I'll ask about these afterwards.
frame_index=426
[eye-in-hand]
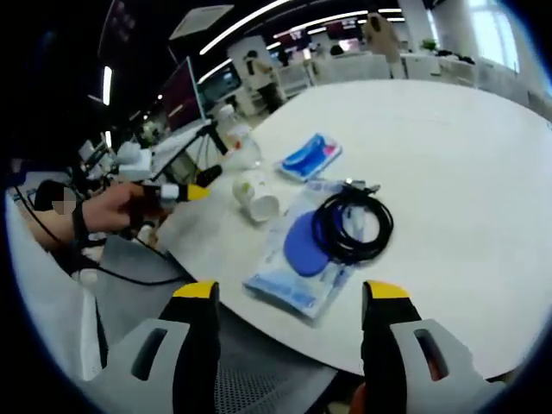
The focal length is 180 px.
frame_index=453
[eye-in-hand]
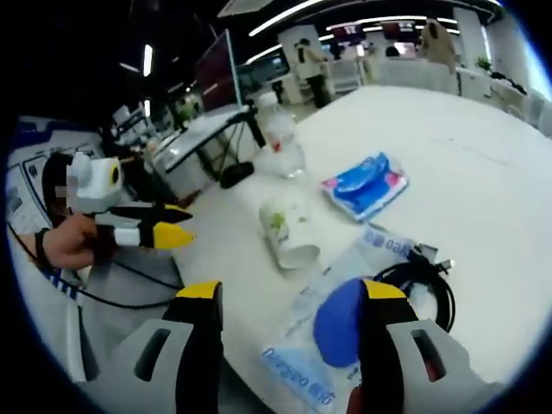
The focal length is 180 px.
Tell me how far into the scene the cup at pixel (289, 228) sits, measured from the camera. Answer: It's roughly 206 mm from the lens.
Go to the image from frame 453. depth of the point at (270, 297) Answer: About 206 mm from the camera.
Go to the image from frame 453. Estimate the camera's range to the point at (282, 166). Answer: Close to 367 mm.
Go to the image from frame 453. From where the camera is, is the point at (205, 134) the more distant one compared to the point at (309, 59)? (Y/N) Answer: N
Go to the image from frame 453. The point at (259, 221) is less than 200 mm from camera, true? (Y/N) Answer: N
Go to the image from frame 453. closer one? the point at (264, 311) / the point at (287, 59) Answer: The point at (264, 311).
